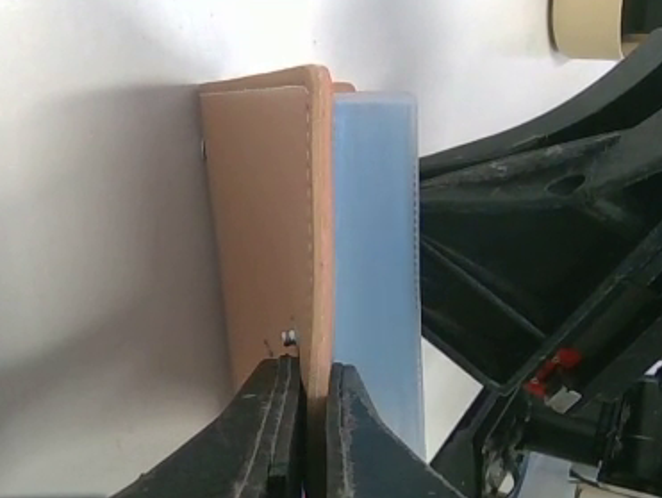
In this photo, of point (473, 366) and point (291, 404), the more distant one is point (473, 366).
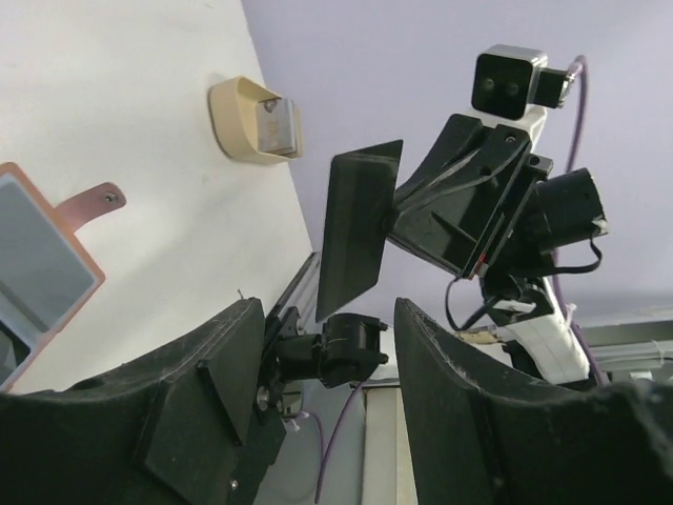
In this photo, of point (178, 162) and point (649, 303), the more distant one is point (649, 303).
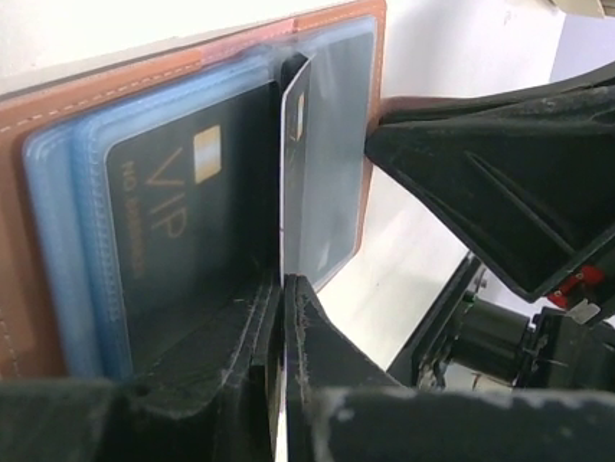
In this photo, of point (356, 288) and point (530, 206), the more distant one is point (356, 288).
